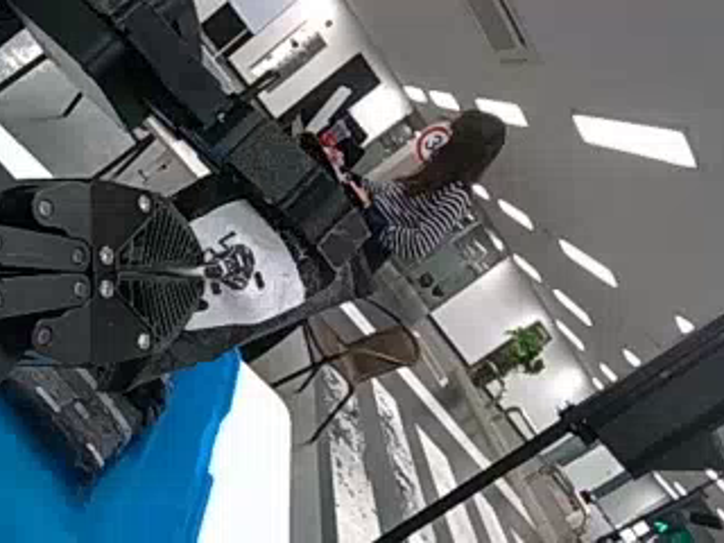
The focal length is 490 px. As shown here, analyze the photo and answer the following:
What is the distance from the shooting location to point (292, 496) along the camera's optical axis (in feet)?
6.952

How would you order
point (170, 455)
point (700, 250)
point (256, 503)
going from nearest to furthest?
point (170, 455)
point (256, 503)
point (700, 250)

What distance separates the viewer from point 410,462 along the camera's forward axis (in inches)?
150.83

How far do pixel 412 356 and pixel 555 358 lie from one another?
371.9 cm

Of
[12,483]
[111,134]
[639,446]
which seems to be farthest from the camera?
[111,134]

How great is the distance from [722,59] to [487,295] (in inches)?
142.98

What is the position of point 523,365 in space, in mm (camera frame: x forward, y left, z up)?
(5651, -1855, -1078)

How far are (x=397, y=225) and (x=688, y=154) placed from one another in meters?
2.193

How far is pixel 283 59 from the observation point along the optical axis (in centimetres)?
514.6

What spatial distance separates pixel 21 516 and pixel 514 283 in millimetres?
5741

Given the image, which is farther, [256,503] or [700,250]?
[700,250]

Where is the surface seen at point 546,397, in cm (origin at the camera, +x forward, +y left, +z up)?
(560.4, -209.9, -143.2)

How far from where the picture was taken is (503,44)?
13.544 feet

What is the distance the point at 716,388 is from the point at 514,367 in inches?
165.23

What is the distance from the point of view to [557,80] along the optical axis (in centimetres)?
380.4

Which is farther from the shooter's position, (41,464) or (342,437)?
(342,437)

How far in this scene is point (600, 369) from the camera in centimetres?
551.2

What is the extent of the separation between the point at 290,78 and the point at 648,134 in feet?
11.573

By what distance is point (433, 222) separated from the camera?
6.327 ft

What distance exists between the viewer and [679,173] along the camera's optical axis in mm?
3234

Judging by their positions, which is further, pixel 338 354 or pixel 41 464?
pixel 338 354

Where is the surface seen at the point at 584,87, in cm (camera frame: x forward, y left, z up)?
(354.8, -161.5, 134.1)

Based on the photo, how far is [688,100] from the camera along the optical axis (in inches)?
108.22
